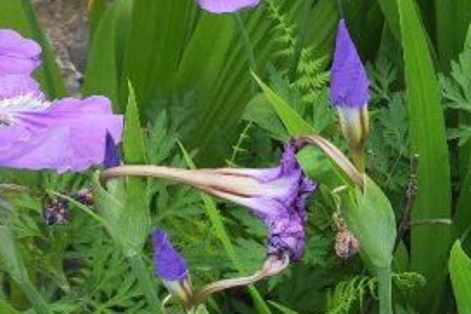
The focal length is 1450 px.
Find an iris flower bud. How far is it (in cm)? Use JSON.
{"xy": [350, 92], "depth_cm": 40.3}
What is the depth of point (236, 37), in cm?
65.2
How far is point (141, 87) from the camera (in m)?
0.643
